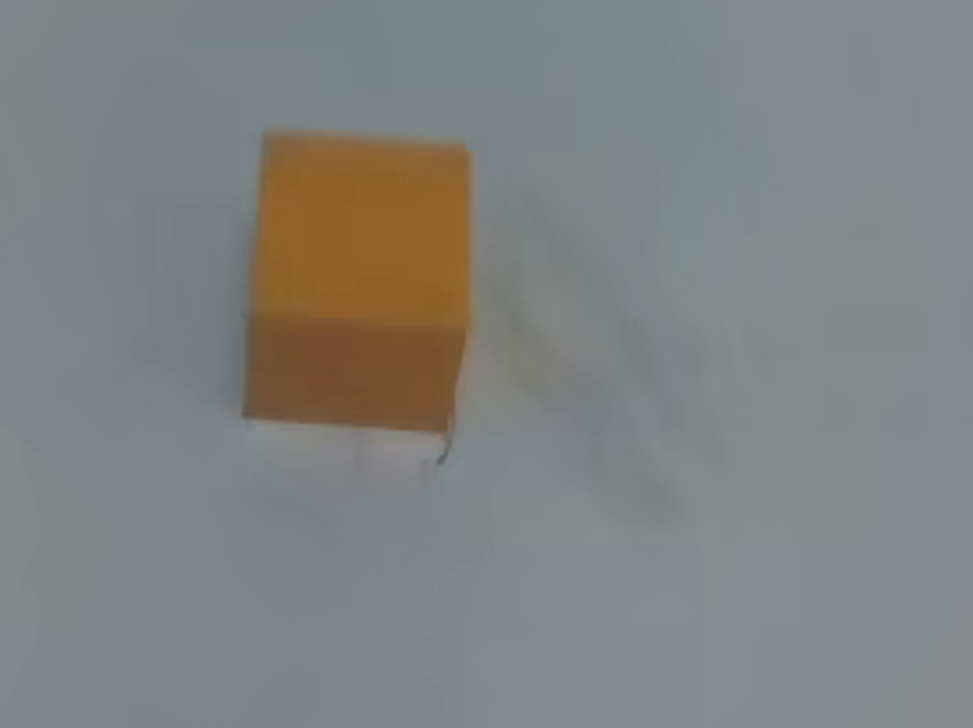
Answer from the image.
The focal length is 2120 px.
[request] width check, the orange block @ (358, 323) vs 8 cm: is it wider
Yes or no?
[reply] no
